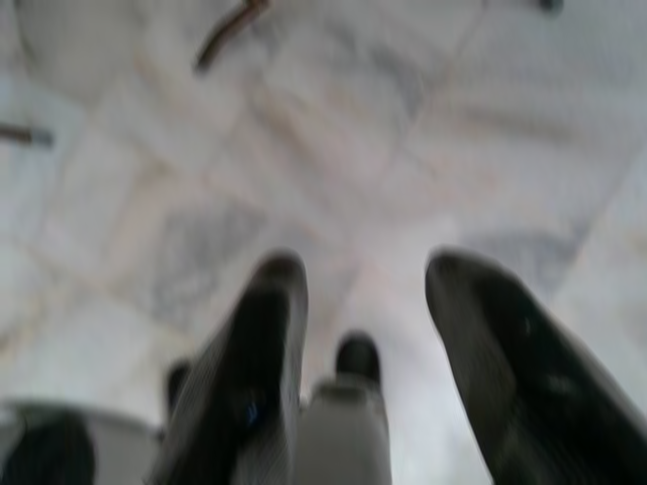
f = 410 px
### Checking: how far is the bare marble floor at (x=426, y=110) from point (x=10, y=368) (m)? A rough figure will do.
approx. 0.84 meters

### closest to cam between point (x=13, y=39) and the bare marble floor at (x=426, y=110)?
the bare marble floor at (x=426, y=110)

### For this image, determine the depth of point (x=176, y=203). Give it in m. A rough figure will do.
approx. 0.71 meters

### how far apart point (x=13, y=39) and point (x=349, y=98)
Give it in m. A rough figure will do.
approx. 0.76 meters

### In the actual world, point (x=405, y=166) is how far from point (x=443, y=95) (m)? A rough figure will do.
approx. 0.14 meters

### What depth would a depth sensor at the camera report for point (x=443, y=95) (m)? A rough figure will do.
approx. 0.67 meters

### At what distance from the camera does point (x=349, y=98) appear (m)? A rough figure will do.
approx. 0.69 meters

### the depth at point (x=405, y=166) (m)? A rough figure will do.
approx. 0.67 meters

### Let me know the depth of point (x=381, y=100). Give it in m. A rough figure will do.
approx. 0.69 meters

